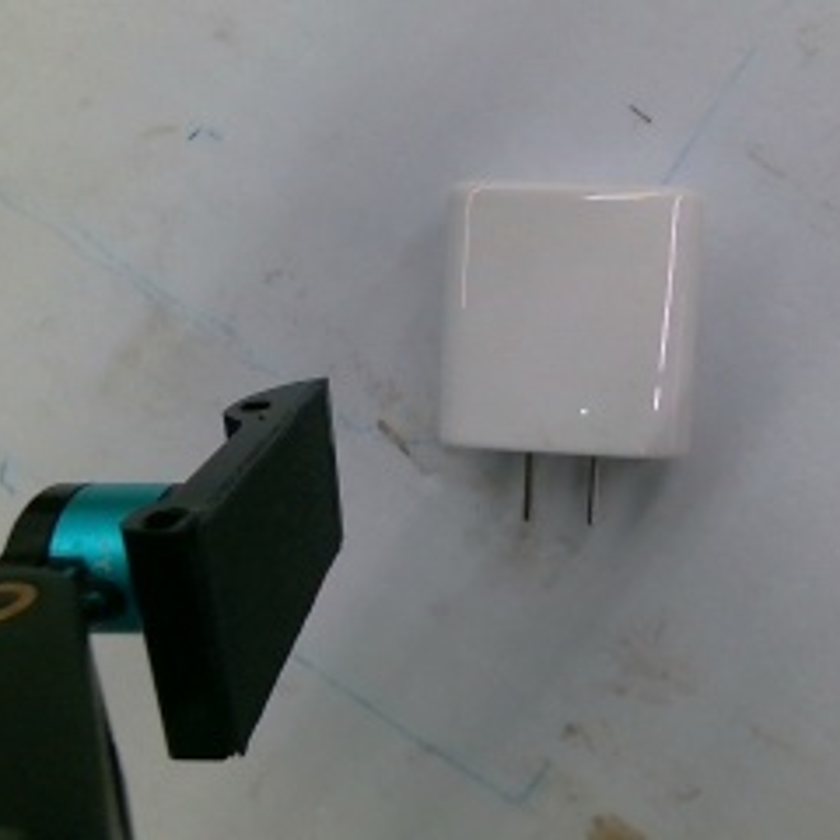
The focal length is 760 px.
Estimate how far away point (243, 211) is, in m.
0.167
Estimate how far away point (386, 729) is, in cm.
17.5
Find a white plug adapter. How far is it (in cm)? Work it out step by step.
Location: (575, 316)
Opposite edges: (564, 452), (575, 186)
Apparent size = √((575 − 564)² + (452 − 186)²) = 266 px
True size ≈ 4.8 cm
Depth = focal length × true size ÷ apparent size = 760 × 4.8 ÷ 266 = 13.7 cm
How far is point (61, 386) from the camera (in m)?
0.175
